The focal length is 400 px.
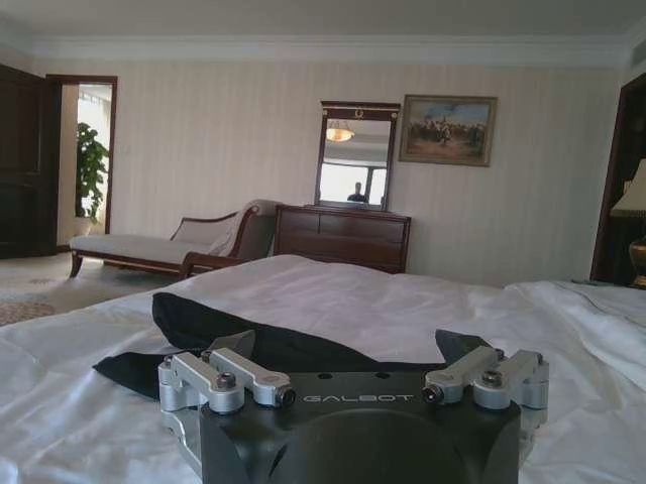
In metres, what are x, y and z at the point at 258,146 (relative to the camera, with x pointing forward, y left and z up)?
(3.996, 0.656, 1.014)

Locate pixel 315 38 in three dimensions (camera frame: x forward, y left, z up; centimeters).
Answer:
(377.3, 8.4, 199.2)

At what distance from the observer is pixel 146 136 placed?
13.996 feet

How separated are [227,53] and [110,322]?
3912mm

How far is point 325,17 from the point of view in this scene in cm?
335.2

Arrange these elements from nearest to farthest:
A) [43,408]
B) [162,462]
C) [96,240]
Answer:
[162,462], [43,408], [96,240]

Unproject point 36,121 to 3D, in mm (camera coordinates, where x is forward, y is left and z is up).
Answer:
(4373, 3182, 1399)

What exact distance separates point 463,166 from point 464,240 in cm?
66.5

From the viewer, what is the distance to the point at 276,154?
3.964 m

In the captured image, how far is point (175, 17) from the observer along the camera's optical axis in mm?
3623

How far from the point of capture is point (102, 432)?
0.423 meters

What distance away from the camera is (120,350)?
0.624 meters

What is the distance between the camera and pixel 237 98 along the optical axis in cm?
401.1

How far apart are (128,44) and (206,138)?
1.374m

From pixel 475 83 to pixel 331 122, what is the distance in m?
1.329

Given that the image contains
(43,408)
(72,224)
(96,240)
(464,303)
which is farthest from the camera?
(72,224)

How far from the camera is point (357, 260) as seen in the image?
3355mm

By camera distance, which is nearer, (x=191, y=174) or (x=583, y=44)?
(x=583, y=44)

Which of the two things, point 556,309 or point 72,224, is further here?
point 72,224

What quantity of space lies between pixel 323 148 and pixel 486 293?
8.722 feet

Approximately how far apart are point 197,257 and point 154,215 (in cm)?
257.4

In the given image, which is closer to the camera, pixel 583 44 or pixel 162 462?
pixel 162 462

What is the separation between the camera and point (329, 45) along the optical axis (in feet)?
12.360
